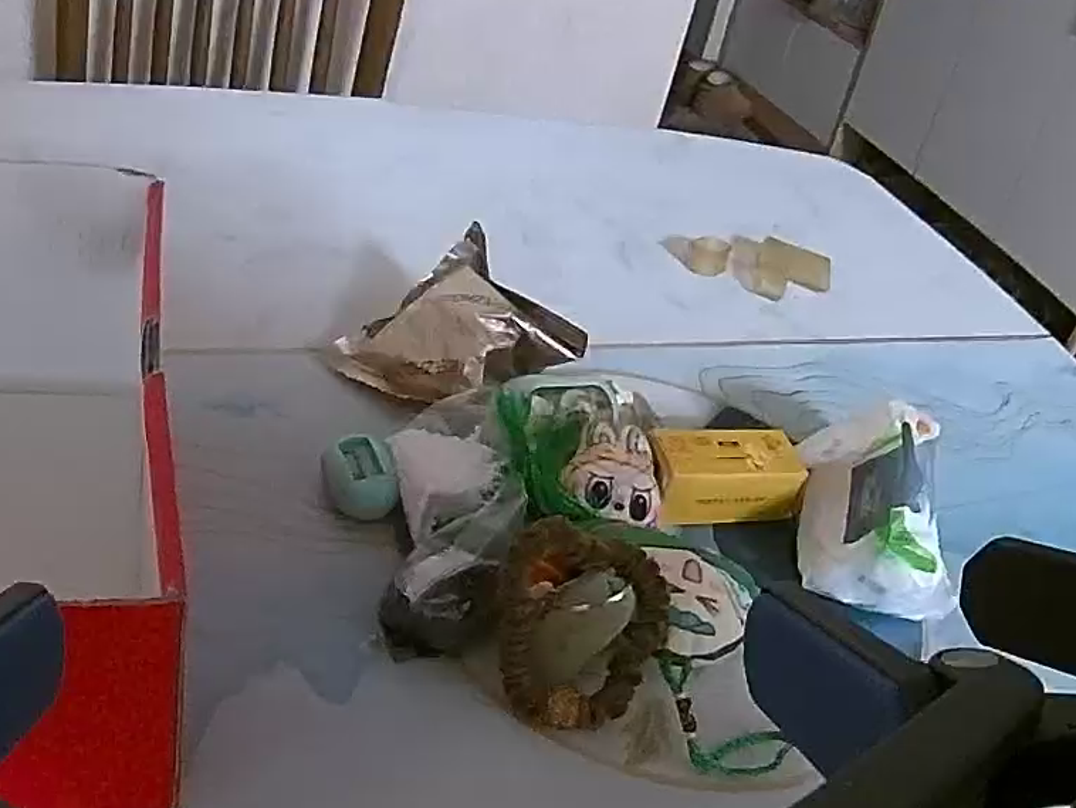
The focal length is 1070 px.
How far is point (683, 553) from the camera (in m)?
0.382
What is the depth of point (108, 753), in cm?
27.3
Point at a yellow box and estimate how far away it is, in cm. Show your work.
Pixel: (731, 476)
Edge pixels: (728, 429), (728, 524)
Apparent size = 524 - 429 = 95 px
True size ~ 4.3 cm
Depth = focal length * true size / apparent size = 1070 * 4.3 / 95 = 48.4 cm
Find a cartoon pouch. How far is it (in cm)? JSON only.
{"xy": [611, 480], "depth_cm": 43.1}
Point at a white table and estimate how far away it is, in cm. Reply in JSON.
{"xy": [277, 203], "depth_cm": 62.3}
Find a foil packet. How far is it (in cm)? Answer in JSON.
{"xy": [454, 331], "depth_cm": 47.8}
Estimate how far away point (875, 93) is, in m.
2.709
